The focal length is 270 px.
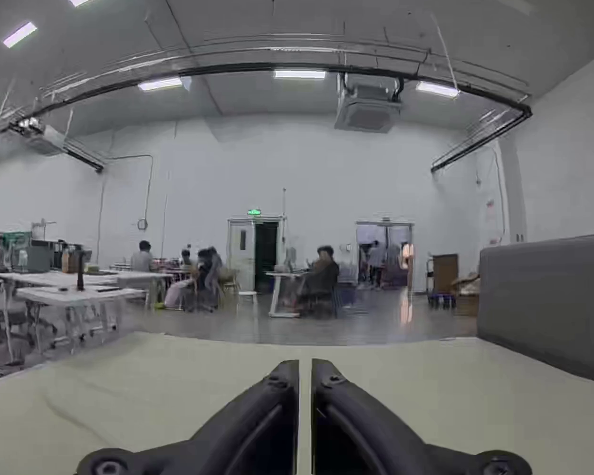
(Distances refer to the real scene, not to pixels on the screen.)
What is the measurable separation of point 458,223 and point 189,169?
8157 mm

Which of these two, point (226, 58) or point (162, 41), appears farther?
point (226, 58)

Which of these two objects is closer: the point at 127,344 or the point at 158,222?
the point at 127,344

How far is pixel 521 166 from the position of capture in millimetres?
6069

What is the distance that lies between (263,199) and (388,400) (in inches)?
272.82

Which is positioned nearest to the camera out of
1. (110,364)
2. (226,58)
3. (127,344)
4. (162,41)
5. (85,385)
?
(85,385)

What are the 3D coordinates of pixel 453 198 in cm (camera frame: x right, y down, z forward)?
(474.3, -120.2, 732.5)

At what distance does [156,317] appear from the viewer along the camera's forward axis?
3.784 metres

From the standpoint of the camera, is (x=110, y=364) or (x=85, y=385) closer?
(x=85, y=385)

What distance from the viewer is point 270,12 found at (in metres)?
3.749

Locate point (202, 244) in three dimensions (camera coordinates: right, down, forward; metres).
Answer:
(-2.592, 0.196, 7.162)

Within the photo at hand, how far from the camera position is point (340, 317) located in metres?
4.584

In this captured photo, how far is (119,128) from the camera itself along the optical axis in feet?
24.426

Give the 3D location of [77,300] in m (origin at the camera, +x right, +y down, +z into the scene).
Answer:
(-0.883, 0.249, 0.839)

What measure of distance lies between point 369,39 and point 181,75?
3583 mm

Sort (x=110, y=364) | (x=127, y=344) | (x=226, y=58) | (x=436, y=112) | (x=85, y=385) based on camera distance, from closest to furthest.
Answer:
(x=85, y=385) → (x=110, y=364) → (x=127, y=344) → (x=226, y=58) → (x=436, y=112)

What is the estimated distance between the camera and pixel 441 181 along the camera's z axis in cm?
738.2

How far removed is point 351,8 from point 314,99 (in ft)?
10.818

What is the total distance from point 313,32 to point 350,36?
0.738 m

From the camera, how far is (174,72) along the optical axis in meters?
3.445

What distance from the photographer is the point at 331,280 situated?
14.529ft

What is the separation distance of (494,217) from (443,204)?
1649 millimetres

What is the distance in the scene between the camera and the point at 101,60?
13.712 feet
